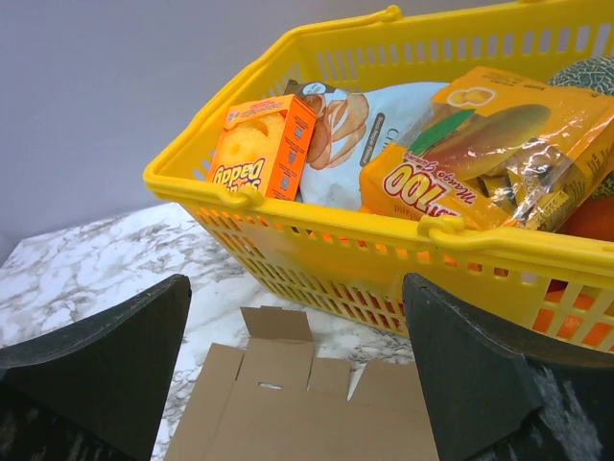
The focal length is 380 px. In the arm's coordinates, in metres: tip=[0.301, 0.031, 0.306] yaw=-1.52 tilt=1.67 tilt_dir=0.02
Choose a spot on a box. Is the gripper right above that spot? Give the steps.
Box: pixel (273, 172)
Spot straight below the gripper: below the image
Error right in the image ~ -0.055 m
Error up in the image ~ 0.205 m
Image right, in the arm's axes = (cos(yaw), sin(yaw)) = (cos(-1.52), sin(-1.52)) = (0.051, -0.999)
Image up, in the arm's axes = (-sin(yaw), cos(yaw)) = (0.999, 0.051)
Move = error right * image right + error up * image up = -0.055 * (0.051, -0.999) + 0.205 * (0.999, 0.051) = (0.202, 0.065) m
New position = tip + move = (0.301, 0.031) + (0.202, 0.065) = (0.503, 0.096) m
Distance to move = sqrt(0.202**2 + 0.065**2) = 0.212 m
Lined up (within 0.02 m)? 0.212 >= 0.02, so no
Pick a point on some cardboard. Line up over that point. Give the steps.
Cardboard: pixel (270, 402)
Spot straight below the gripper: below the image
Error right in the image ~ -0.137 m
Error up in the image ~ 0.078 m
Image right, in the arm's axes = (cos(yaw), sin(yaw)) = (cos(-1.52), sin(-1.52)) = (0.051, -0.999)
Image up, in the arm's axes = (-sin(yaw), cos(yaw)) = (0.999, 0.051)
Move = error right * image right + error up * image up = -0.137 * (0.051, -0.999) + 0.078 * (0.999, 0.051) = (0.071, 0.141) m
New position = tip + move = (0.301, 0.031) + (0.071, 0.141) = (0.372, 0.172) m
Distance to move = sqrt(0.071**2 + 0.141**2) = 0.158 m
Lined up to begin with (within 0.02 m)? 0.158 >= 0.02, so no
